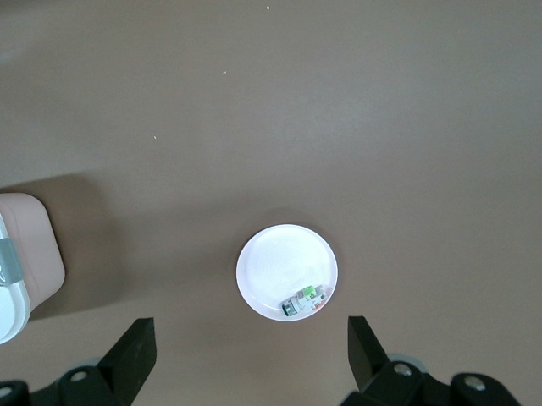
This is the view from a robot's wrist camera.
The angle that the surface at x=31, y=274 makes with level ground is 78 degrees.
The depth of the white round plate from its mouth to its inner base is 12 mm.
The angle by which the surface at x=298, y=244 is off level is 3 degrees.
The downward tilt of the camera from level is 82 degrees.
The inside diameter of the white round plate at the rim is 171 mm.
